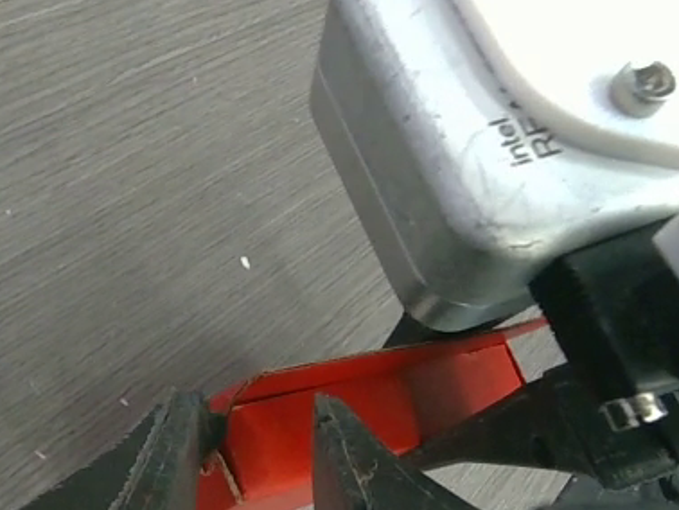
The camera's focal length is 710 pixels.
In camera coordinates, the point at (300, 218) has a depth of 32.2cm.
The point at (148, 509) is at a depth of 8.1cm.
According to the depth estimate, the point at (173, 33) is 31.0cm from the camera.
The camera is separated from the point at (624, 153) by 7.0cm.
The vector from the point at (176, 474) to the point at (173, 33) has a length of 24.9cm.
